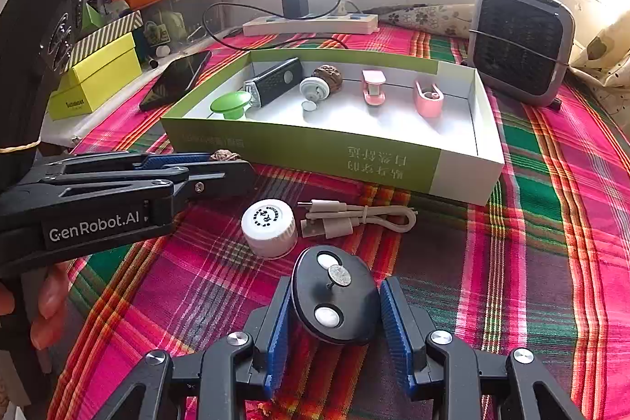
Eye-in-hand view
what's the camera-frame offset from the white bottle cap located at 268,222 to the green-and-white box located at 450,156 (left/right, up/down, forward/back)? (in cm)
right: 9.4 cm / up: 3.5 cm / forward: 0.3 cm

Imagine someone sliding the green-and-white box located at 450,156 over to the black oval remote. Right or left, in the image?
left

Measured from the black oval remote, is the white bottle cap located at 268,222 up or down in the camera frame?
up

Is the white bottle cap located at 268,222 thinner than 4.9 cm in width?
yes

